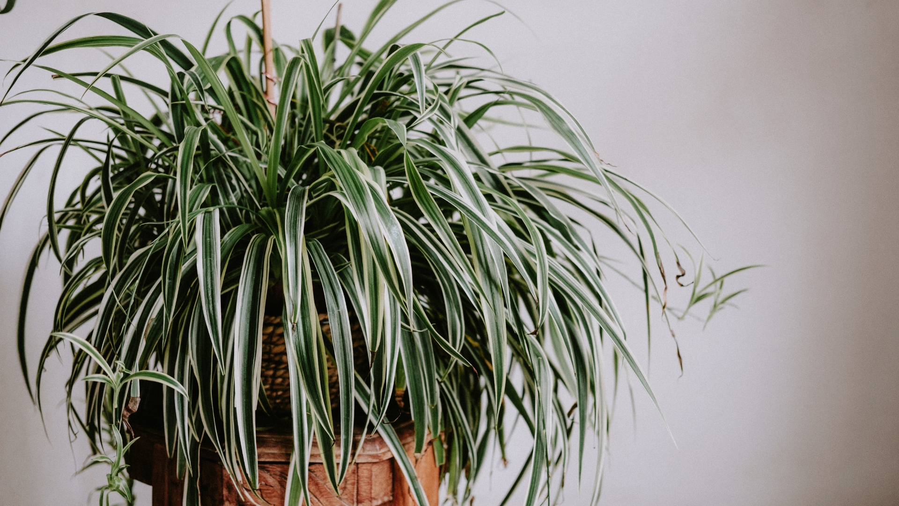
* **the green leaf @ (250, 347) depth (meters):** 0.581
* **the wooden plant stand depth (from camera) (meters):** 0.632
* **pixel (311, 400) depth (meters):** 0.549
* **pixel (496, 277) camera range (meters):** 0.624
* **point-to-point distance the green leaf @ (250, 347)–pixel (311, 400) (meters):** 0.076
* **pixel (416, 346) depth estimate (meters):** 0.639
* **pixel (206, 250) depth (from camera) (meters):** 0.571
